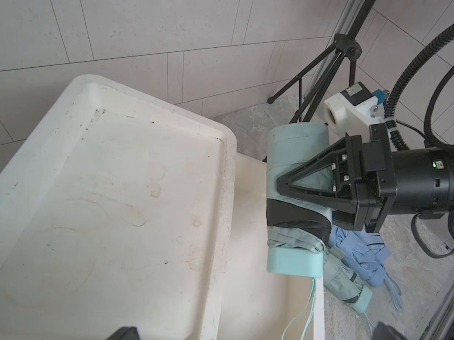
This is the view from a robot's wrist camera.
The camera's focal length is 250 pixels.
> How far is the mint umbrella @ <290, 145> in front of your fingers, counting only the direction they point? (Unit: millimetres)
208
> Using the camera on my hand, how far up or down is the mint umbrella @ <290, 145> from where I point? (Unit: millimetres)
up: 6
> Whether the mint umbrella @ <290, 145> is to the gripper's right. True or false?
True.
